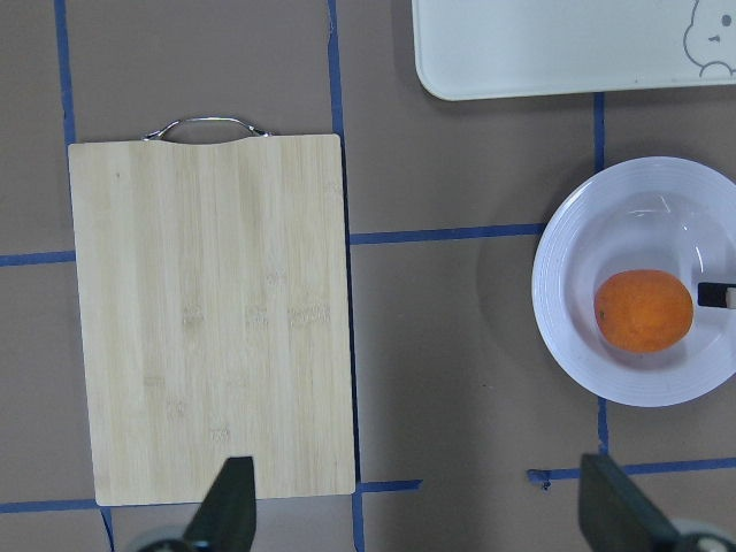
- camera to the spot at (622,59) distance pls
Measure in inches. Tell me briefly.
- The camera is separated from the spot at (622,59) by 19.1 inches.
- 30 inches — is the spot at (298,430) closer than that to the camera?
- Yes.
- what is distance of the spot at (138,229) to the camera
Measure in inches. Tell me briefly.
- Along the camera's viewing axis, the spot at (138,229) is 19.0 inches out.
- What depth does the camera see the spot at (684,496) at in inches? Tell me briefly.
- The range from the camera to the spot at (684,496) is 20.7 inches.
